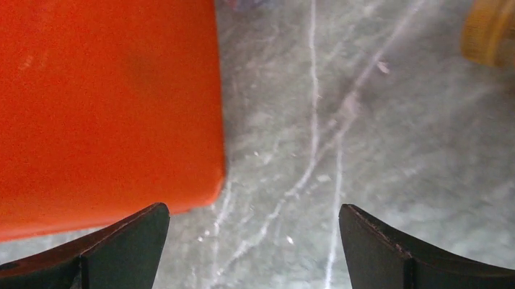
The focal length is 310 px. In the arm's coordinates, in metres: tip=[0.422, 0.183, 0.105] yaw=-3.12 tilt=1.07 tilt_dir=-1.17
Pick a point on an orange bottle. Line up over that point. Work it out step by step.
Orange bottle: pixel (513, 32)
Where the gripper would land: (330, 206)
Error right in the image: about 0.106 m
Error up in the image: about 0.082 m
Image right, in the arm's axes = (cos(yaw), sin(yaw)) = (cos(-3.12), sin(-3.12)) = (-1.000, -0.022)
Image up, in the arm's axes = (-sin(yaw), cos(yaw)) = (0.022, -1.000)
Move = error right * image right + error up * image up = 0.106 * (-1.000, -0.022) + 0.082 * (0.022, -1.000) = (-0.104, -0.084) m
Goal = tip + move = (0.422, 0.183) + (-0.104, -0.084) = (0.318, 0.099) m
Distance to move = sqrt((-0.104)^2 + (-0.084)^2) = 0.134 m
Lined up to begin with (within 0.02 m)? 0.134 >= 0.02, so no
